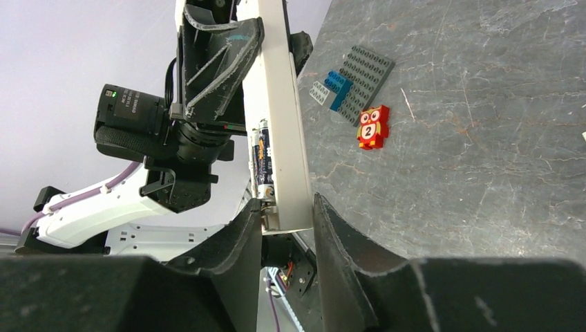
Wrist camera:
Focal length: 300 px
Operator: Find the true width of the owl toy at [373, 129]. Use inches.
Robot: 1.9
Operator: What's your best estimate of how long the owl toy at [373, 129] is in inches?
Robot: 2.8
